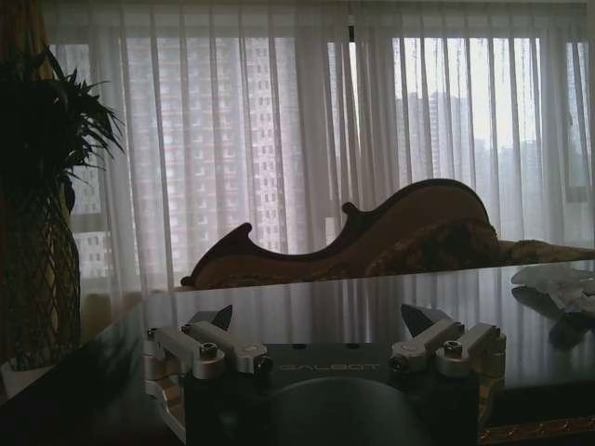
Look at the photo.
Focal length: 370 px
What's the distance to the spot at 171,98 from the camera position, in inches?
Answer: I'd say 93.5 in.
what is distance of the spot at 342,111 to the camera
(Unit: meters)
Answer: 2.530 m.
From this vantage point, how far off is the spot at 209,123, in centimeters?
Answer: 240.7 cm.
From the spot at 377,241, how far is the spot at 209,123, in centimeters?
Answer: Straight line: 134.5 cm.
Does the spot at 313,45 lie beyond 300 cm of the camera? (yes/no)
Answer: No.
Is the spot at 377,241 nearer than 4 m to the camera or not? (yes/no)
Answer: Yes.
